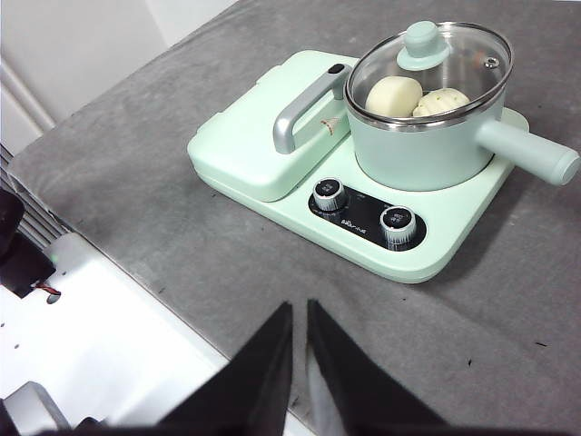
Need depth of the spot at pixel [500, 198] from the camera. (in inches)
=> The depth is 18.2 inches.
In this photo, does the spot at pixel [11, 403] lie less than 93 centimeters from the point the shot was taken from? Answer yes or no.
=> Yes.
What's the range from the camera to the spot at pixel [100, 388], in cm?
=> 42.7 centimeters, roughly.
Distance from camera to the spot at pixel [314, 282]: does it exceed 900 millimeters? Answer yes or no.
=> No.
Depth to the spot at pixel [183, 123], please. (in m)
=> About 0.732 meters from the camera.
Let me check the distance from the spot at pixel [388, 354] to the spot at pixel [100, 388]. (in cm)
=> 29.7 centimeters
